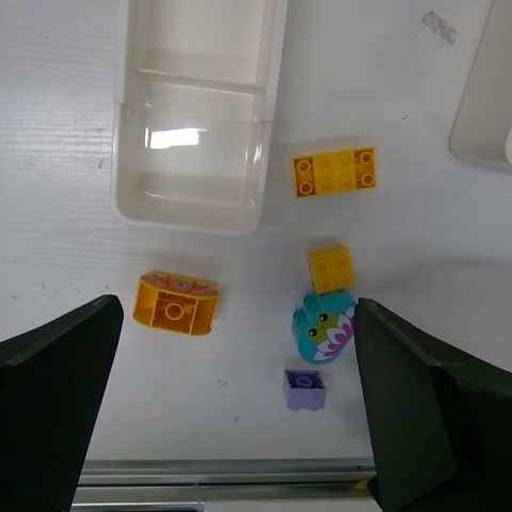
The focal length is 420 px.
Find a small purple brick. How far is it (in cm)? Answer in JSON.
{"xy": [303, 384], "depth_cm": 35.8}
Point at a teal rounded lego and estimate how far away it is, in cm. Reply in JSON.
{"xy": [324, 322], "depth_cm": 33.3}
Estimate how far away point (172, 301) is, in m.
0.311
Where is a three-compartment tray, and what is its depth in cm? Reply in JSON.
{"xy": [198, 61], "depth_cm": 30.1}
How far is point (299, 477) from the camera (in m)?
0.409
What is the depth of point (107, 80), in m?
0.303
